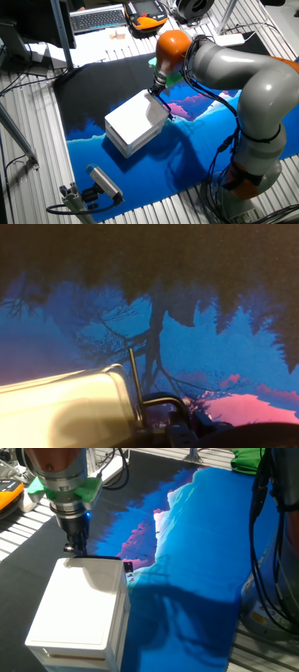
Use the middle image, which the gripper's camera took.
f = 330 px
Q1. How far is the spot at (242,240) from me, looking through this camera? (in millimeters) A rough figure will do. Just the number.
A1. 388

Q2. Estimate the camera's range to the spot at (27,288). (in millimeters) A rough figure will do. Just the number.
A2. 372

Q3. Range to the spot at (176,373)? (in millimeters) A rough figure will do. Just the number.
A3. 375

